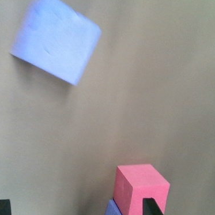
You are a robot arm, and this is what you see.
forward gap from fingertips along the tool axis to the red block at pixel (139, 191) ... 13.6 centimetres
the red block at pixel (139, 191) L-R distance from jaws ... Right 7.8 centimetres
